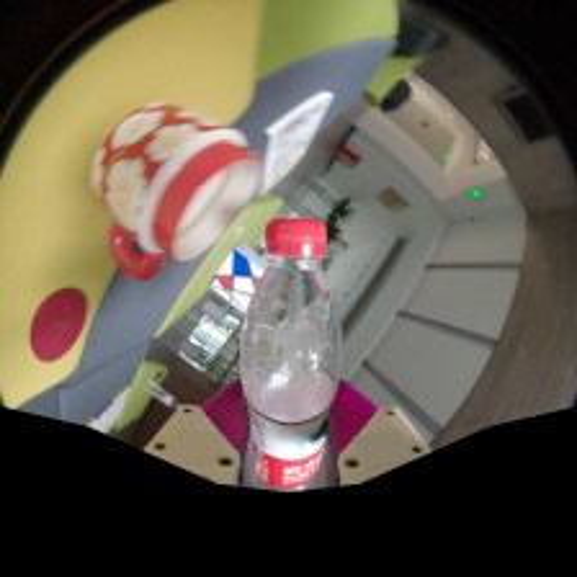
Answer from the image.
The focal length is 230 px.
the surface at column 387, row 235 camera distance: 643 centimeters
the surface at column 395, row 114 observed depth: 474 centimeters
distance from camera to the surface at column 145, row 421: 418 centimeters
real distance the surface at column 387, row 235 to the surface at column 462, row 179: 329 centimeters
